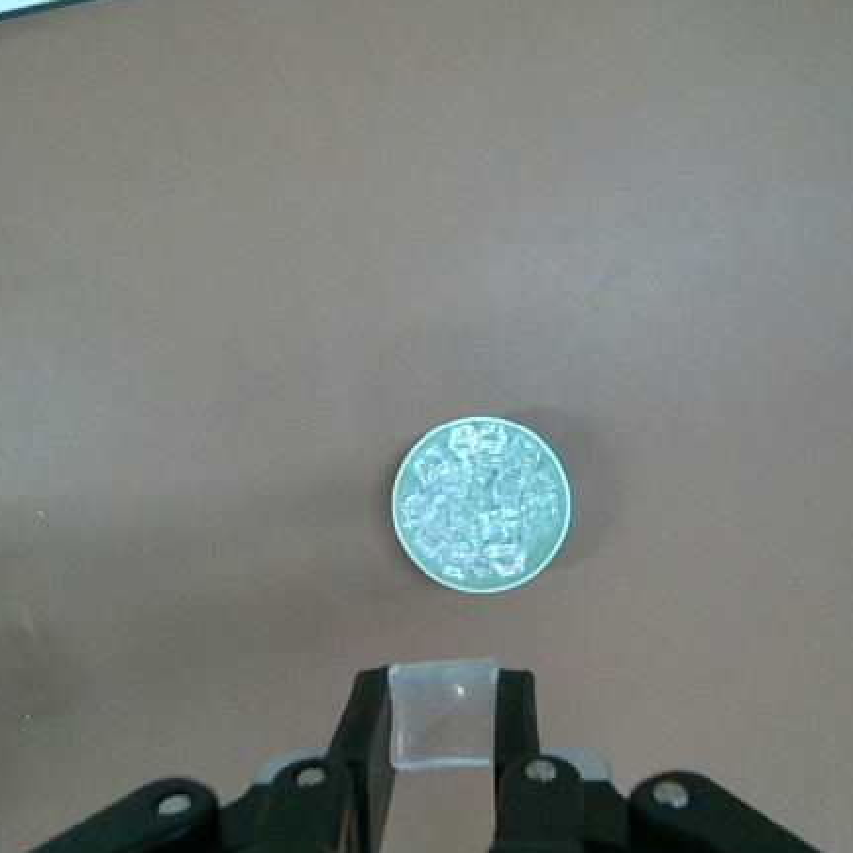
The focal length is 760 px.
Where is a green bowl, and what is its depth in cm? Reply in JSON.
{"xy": [549, 545], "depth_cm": 57.8}
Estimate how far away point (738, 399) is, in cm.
61.1
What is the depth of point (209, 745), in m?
0.650
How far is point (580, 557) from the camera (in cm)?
62.6
